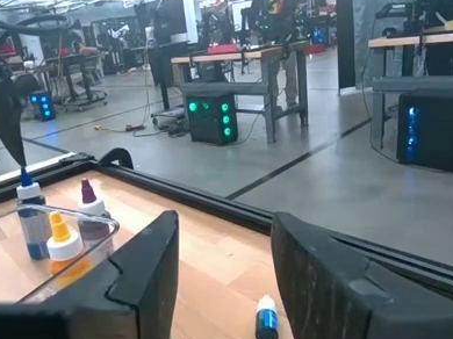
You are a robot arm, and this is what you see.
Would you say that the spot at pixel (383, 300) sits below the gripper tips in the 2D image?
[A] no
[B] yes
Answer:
B
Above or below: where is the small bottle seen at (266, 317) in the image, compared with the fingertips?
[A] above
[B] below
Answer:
B
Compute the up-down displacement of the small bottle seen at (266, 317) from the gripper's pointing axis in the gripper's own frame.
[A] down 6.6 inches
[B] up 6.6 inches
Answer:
A
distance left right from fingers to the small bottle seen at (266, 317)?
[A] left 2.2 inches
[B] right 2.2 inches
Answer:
B
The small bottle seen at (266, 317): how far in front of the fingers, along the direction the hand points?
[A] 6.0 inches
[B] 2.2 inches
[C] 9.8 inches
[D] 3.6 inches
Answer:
A
